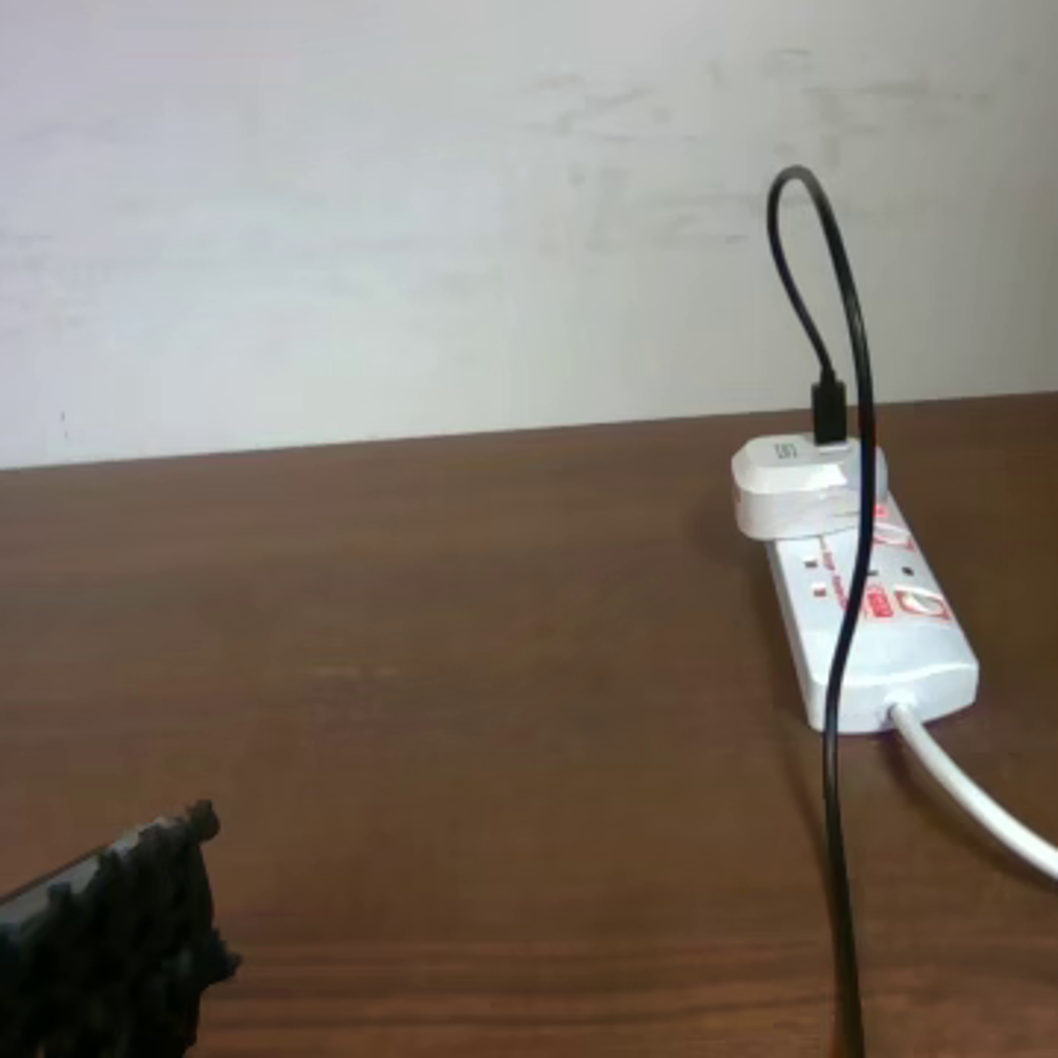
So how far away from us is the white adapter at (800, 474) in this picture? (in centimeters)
42.3 centimeters

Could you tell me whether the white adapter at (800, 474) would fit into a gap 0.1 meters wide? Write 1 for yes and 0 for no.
1

